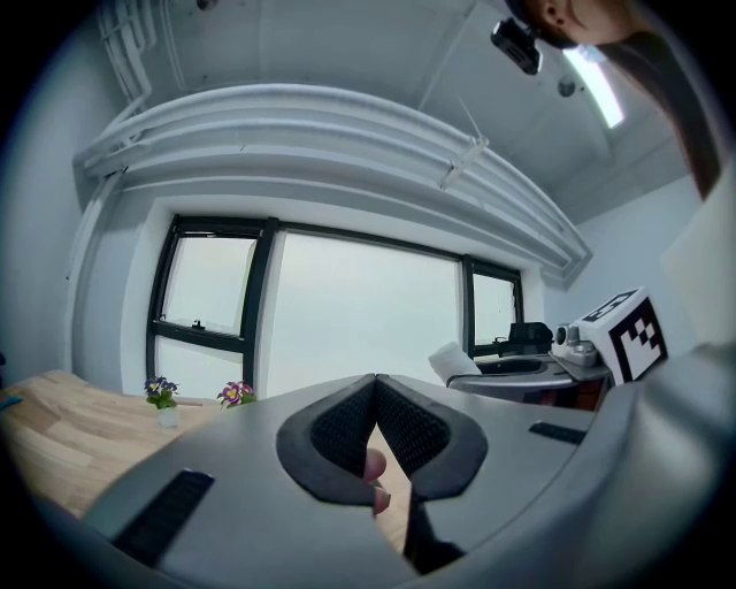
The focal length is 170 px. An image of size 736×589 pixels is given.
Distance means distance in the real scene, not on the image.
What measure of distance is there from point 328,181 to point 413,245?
0.800 metres

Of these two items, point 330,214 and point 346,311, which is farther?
point 346,311

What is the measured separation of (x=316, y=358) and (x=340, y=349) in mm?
176

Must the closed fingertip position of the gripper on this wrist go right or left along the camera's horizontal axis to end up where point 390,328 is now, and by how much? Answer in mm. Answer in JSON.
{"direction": "right", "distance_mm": 140}

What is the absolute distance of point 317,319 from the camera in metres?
1.146

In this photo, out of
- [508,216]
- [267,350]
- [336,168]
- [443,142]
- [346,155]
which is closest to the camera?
[443,142]

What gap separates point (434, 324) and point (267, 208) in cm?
150.0

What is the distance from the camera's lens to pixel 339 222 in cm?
115.4

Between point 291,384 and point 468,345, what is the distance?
1410 mm

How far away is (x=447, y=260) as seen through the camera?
58.46 inches

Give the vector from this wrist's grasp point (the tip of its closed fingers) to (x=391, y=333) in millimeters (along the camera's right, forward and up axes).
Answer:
(149, 1149, -246)

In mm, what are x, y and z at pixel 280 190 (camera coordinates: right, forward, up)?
(-545, 890, 619)

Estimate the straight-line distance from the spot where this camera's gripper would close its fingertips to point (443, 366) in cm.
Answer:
6.5

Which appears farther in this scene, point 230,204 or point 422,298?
point 422,298

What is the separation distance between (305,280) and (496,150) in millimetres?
1468

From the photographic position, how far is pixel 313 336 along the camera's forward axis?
1.121 m

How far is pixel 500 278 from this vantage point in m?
1.597

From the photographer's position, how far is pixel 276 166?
2.888ft

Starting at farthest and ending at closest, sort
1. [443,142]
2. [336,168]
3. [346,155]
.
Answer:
[336,168]
[346,155]
[443,142]

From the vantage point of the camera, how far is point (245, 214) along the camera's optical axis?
1.031 meters

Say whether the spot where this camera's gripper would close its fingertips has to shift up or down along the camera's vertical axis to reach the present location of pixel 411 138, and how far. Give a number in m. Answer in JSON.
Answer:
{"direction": "up", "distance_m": 0.853}

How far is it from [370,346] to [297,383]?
57.0 centimetres

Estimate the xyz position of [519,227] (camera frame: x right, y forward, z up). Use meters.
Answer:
(1.352, 1.236, 0.596)

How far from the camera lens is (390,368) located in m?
1.214

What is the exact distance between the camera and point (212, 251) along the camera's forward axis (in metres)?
1.000

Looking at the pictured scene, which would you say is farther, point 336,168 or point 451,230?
point 451,230

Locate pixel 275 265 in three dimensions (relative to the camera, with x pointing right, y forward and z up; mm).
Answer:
(-666, 1122, 194)
